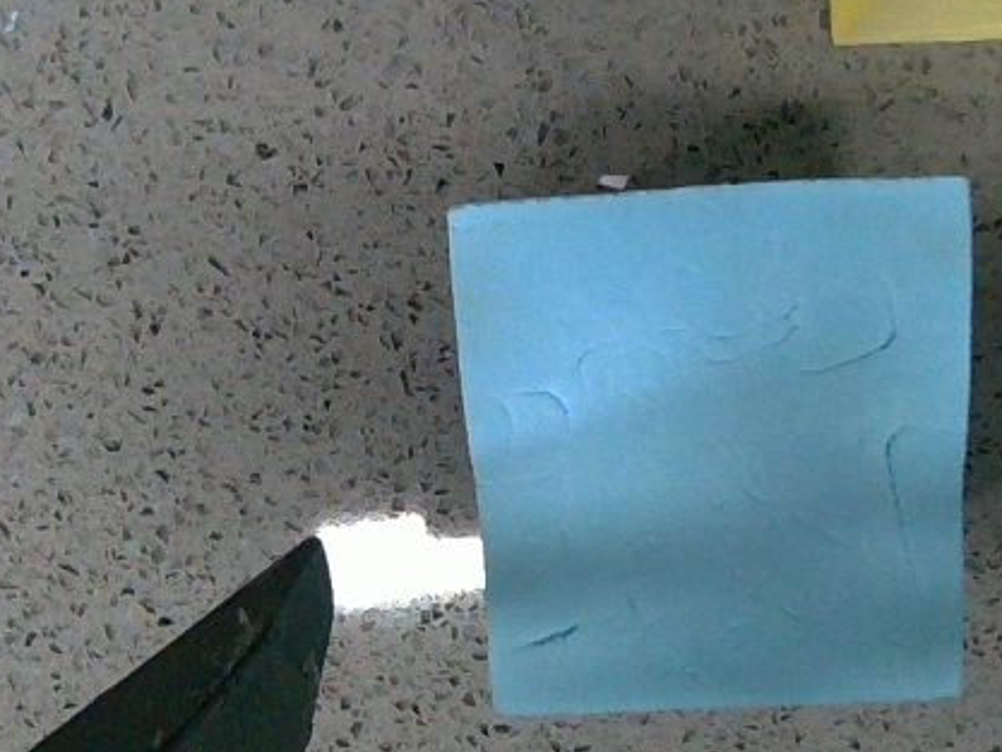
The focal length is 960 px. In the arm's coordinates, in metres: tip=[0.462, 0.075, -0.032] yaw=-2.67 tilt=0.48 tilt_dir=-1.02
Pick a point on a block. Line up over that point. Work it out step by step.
Block: pixel (714, 376)
Where the gripper would land: (700, 547)
Offset right in the picture ≈ 0.001 m
Offset up in the picture ≈ 0.020 m
Picture right, in the arm's axes = (cos(yaw), sin(yaw)) = (cos(-2.67), sin(-2.67)) = (-0.891, -0.454)
Picture up, in the arm's axes = (-sin(yaw), cos(yaw)) = (0.454, -0.891)
Move = offset right * picture right + offset up * picture up = 0.001 * (-0.891, -0.454) + 0.020 * (0.454, -0.891) = (0.008, -0.018) m
Goal = tip + move = (0.462, 0.075) + (0.008, -0.018) = (0.470, 0.057) m
Length of the move = sqrt(0.008^2 + (-0.018)^2) = 0.01970 m
Lined up already (within 0.02 m)? 0.01970 < 0.02, so yes
